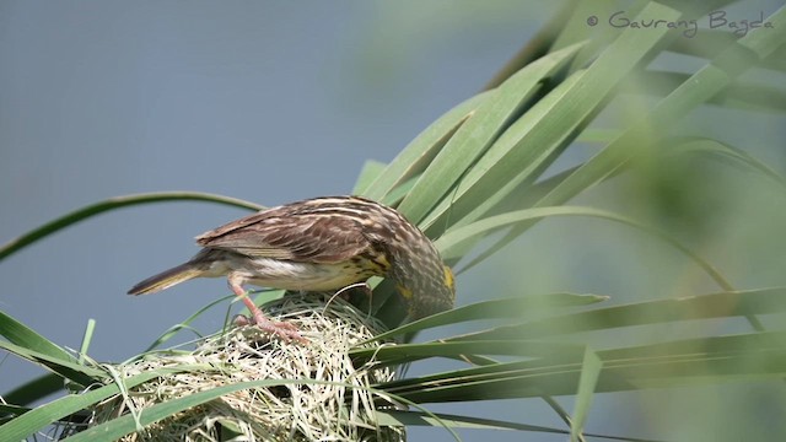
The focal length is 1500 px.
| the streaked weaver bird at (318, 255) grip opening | 2 inches |
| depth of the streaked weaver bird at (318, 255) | 24 inches |
